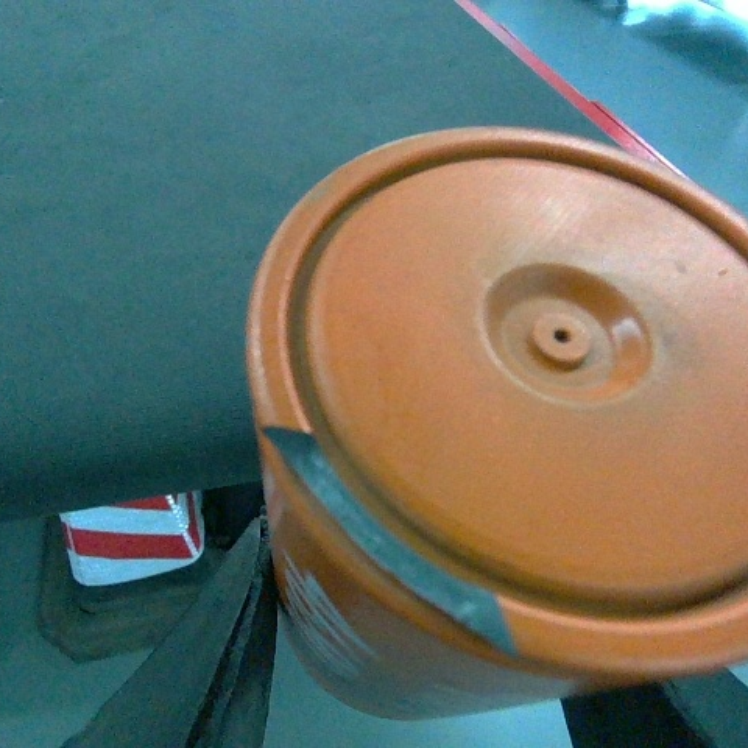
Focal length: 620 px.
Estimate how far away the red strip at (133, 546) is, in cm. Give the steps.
Real span ≈ 16.9 cm
Endpoints: (70, 542), (190, 550)
Apparent span = √((190 - 70)² + (550 - 542)²) = 120 px
Depth = focal length × real span / apparent span = 620 × 16.9 / 120 = 87.3 cm
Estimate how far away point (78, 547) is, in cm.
87.5
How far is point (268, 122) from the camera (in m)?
0.603
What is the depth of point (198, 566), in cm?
100.6
